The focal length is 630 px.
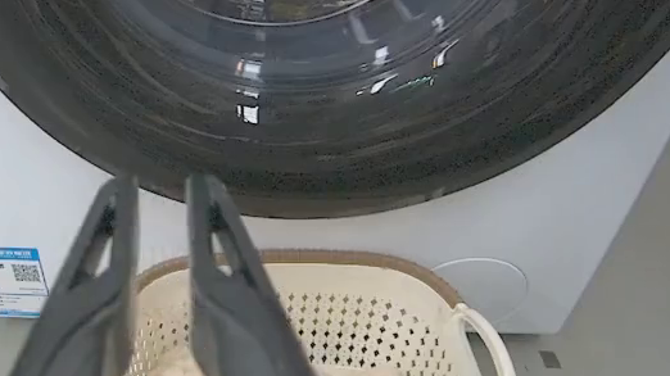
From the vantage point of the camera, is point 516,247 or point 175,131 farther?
point 516,247

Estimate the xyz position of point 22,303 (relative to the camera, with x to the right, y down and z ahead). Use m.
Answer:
(-0.318, 0.122, 0.602)

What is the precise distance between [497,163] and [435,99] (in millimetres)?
63

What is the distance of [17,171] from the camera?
49.1 cm

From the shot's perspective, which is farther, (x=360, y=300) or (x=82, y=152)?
(x=360, y=300)

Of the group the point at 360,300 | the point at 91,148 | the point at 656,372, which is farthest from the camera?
the point at 656,372

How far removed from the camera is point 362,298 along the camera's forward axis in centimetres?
61.0

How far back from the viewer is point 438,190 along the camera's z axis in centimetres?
48.3

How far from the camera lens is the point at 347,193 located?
479mm

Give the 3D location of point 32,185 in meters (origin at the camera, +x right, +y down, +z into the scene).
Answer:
(-0.258, -0.001, 0.504)

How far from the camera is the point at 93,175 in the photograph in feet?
1.648

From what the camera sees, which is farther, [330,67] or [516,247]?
[516,247]

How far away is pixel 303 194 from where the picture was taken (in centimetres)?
47.6

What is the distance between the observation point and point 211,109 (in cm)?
45.1

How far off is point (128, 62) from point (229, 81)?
0.078 meters

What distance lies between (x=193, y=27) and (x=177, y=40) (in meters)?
0.016

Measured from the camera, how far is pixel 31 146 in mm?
476

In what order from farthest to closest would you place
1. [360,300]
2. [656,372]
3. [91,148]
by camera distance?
1. [656,372]
2. [360,300]
3. [91,148]

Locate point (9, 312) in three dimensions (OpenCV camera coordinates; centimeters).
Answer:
(-33.8, 13.4, 61.1)

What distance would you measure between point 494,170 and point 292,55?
0.540 ft

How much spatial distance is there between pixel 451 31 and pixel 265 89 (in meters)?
0.135

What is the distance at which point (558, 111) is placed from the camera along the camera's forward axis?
44.7cm

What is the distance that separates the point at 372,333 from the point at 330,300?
53mm
